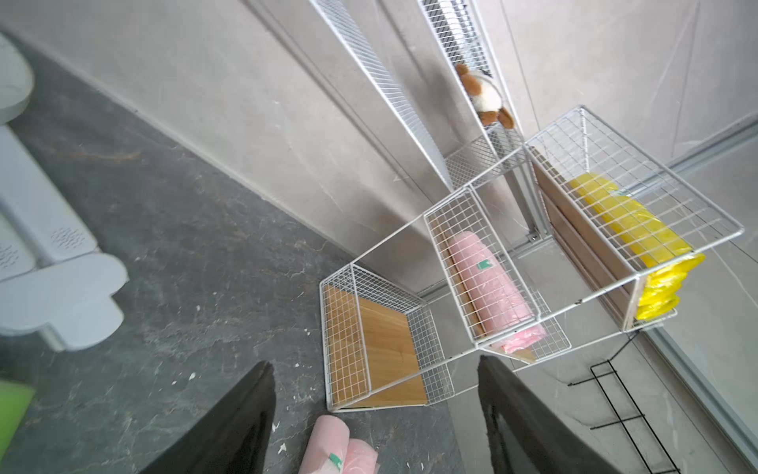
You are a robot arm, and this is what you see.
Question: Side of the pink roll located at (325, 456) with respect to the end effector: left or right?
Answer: left

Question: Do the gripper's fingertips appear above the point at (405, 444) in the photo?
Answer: yes

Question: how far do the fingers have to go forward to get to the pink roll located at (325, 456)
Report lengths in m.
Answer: 0.094 m

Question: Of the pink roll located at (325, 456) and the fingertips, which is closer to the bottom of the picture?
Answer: the pink roll located at (325, 456)

